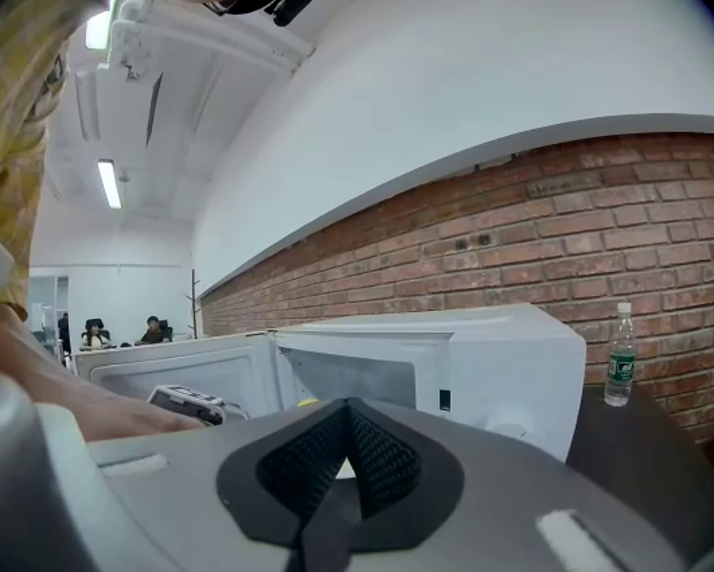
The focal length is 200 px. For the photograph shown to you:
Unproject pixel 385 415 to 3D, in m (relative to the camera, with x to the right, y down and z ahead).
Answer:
(0.014, 0.061, 0.085)

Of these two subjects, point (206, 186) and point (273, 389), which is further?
point (206, 186)

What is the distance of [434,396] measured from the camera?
0.175 metres

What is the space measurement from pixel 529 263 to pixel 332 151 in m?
0.843

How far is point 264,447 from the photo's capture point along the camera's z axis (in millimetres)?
56

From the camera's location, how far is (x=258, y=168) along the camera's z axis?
1.306 meters

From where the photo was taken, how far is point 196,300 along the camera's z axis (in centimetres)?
330.8

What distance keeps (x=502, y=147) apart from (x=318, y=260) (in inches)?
35.36

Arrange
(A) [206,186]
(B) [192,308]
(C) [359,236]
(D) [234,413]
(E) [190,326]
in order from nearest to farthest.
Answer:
(D) [234,413], (C) [359,236], (B) [192,308], (A) [206,186], (E) [190,326]

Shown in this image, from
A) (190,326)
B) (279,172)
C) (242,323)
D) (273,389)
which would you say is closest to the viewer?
(273,389)

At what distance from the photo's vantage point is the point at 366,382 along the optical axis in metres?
0.549

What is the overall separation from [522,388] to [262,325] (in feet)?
5.388

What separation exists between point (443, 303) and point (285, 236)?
0.826 metres

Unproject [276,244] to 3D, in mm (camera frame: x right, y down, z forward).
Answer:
(-467, -246, 1125)

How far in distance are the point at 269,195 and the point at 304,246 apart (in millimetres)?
425

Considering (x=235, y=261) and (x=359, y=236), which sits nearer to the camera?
(x=359, y=236)

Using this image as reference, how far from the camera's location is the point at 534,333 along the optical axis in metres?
0.115

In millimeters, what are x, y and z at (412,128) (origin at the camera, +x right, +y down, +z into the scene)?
(180, -514, 567)

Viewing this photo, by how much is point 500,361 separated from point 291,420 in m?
0.136

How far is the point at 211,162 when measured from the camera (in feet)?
7.399

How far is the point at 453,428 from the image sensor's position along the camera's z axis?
7.0 centimetres

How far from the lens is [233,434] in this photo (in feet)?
0.198
